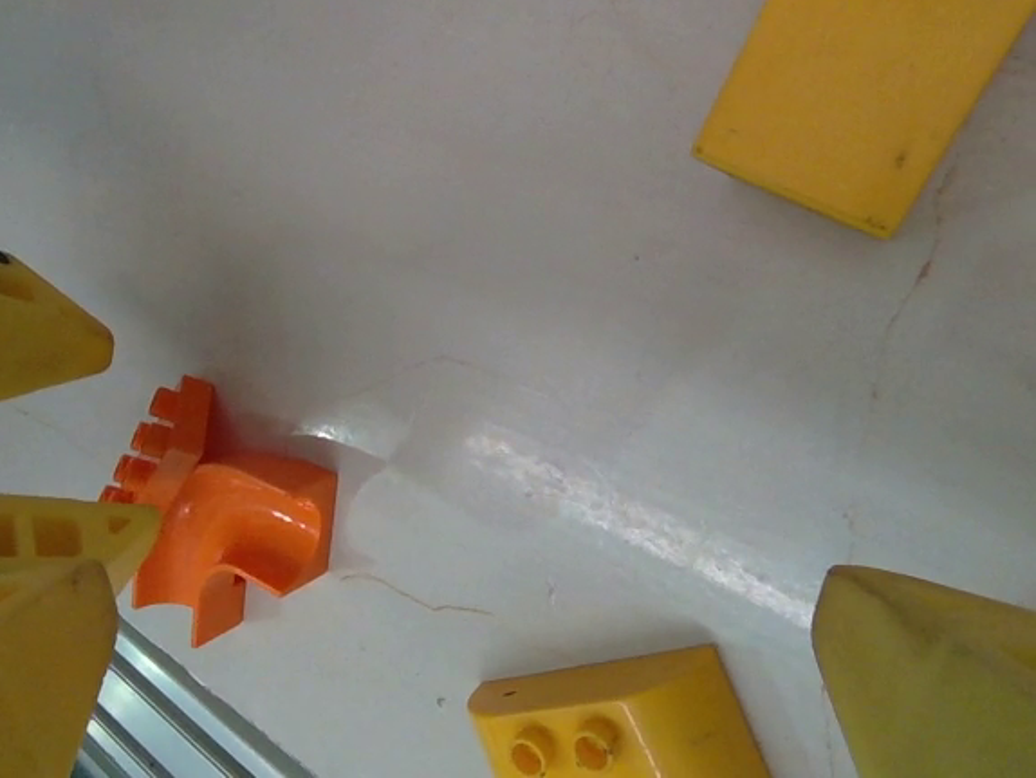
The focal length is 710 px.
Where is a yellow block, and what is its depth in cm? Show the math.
Position in the image: (888, 20)
Edges: (765, 3), (969, 107)
Span in pixels = √((969 − 765)² + (107 − 3)²) = 229 px
Real span ≈ 3.1 cm
Distance from the camera = focal length × real span / span in pixels = 710 × 3.1 / 229 = 9.6 cm
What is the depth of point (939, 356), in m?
0.12
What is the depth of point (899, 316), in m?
0.13
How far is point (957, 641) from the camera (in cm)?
7.0
